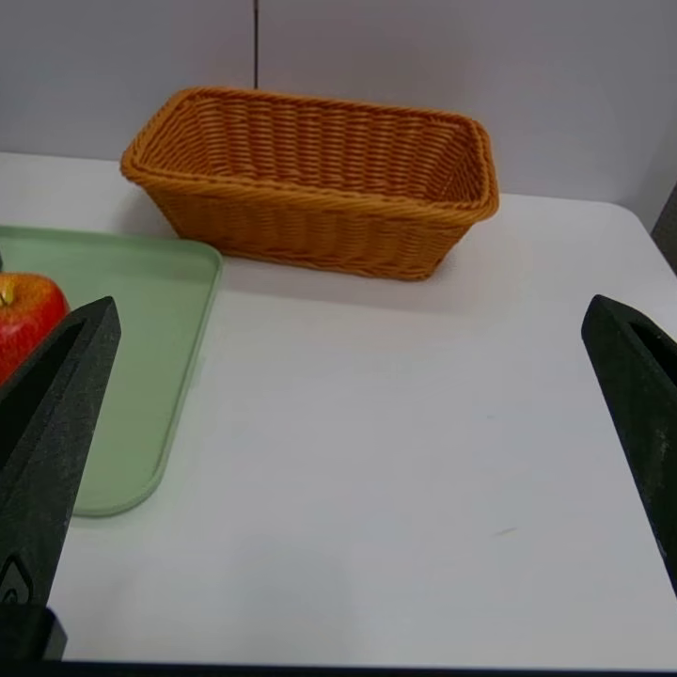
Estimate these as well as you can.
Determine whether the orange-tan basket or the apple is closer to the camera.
The apple
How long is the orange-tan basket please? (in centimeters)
28.5 centimeters
